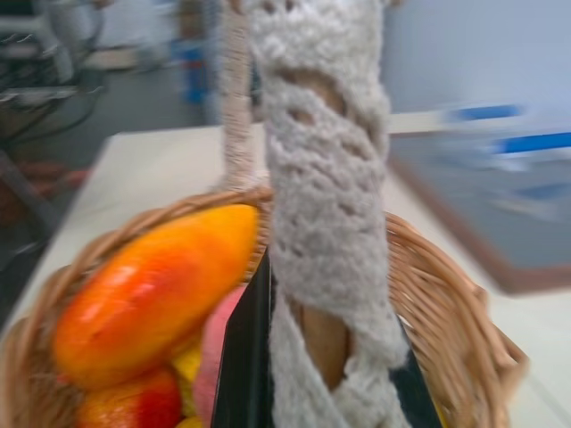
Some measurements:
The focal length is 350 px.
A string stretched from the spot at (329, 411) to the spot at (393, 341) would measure 1.5 cm.
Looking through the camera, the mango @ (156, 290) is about 15.8 cm away.
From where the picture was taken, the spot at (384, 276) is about 6.0 cm away.
